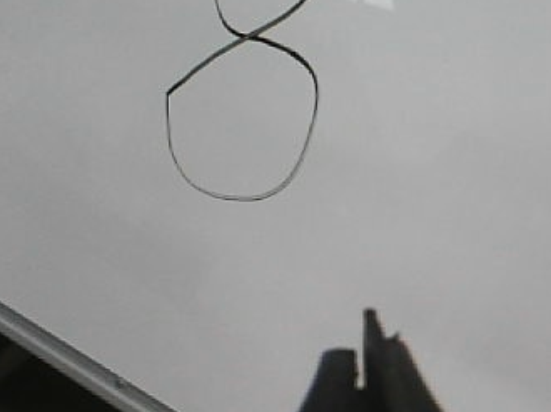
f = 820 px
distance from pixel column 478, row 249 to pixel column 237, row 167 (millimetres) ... 148
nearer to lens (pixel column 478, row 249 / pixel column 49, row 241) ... pixel column 478, row 249
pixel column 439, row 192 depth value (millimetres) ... 398
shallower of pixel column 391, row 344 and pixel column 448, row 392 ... pixel column 391, row 344
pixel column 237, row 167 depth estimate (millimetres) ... 466
